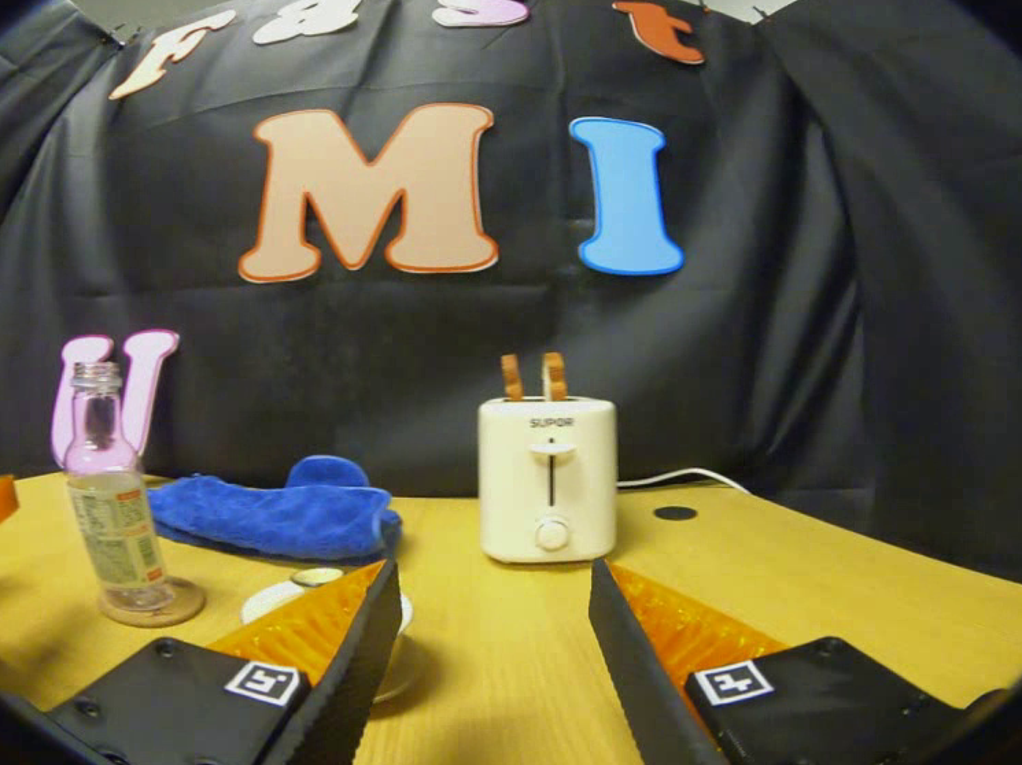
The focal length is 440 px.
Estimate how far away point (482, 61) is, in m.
0.600
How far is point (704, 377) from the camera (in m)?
0.607
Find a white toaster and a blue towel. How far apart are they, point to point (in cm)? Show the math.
White toaster: pixel (548, 440), depth ≈ 37.2 cm
Blue towel: pixel (321, 520), depth ≈ 38.4 cm
Gap in the image plane ≈ 23.7 cm
Depth gap = 38.4 − 37.2 = 1.2 cm
Straight-line distance = √(gap in the image plane² + depth gap²) = √(23.7² + 1.2²) = 23.7 cm
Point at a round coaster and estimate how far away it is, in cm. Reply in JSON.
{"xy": [188, 595], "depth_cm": 23.9}
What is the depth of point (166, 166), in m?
0.537
